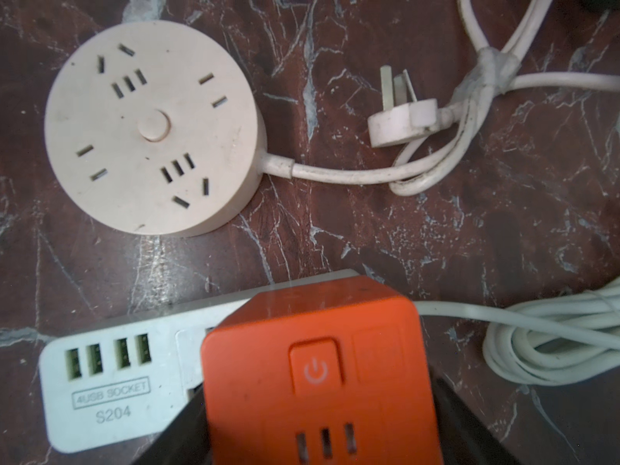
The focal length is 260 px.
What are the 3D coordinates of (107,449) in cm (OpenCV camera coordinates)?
(-11.6, 11.6, 15.8)

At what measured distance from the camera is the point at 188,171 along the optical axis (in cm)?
13.1

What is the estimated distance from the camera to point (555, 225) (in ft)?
0.530

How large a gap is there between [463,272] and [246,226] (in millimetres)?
138

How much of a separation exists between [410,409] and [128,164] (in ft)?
0.489

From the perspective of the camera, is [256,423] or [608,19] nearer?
[256,423]

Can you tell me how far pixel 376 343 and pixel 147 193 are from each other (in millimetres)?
123

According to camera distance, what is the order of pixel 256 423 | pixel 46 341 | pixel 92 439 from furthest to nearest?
pixel 46 341, pixel 92 439, pixel 256 423

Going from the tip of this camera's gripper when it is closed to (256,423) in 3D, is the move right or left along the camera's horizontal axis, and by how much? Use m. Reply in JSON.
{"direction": "left", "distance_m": 0.019}

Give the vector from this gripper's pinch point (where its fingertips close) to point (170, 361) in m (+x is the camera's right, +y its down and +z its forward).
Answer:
(-0.073, 0.009, 0.036)

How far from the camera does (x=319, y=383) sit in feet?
0.214

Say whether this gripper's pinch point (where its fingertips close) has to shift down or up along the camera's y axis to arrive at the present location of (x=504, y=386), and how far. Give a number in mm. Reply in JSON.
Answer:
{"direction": "down", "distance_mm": 41}

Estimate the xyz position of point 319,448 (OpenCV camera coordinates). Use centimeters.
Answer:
(0.3, 5.0, 6.5)

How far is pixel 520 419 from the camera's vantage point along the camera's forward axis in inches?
6.21

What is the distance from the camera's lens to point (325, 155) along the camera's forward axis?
162 millimetres

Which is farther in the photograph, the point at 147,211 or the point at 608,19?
the point at 608,19

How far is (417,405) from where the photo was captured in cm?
6.5

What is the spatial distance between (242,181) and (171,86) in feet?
0.183

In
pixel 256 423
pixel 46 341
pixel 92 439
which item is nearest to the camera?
pixel 256 423

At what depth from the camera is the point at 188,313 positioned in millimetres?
132

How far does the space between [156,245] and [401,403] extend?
0.495 feet

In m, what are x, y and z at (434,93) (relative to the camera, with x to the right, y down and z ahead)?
(0.081, -0.084, 0.163)

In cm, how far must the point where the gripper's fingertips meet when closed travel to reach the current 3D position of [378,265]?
8.0

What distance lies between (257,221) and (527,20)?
0.200m

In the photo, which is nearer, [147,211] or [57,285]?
[147,211]

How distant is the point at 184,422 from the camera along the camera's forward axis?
64mm

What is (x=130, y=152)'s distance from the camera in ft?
0.430
